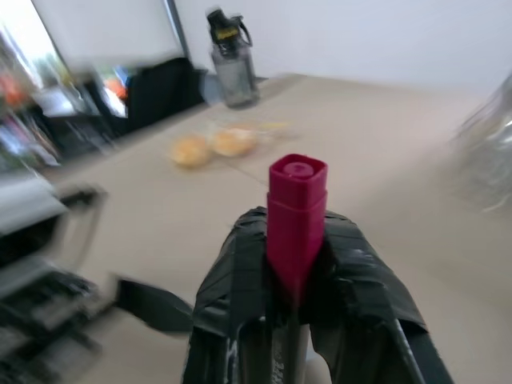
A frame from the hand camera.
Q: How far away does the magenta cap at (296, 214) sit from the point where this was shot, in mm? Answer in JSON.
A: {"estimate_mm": 59}
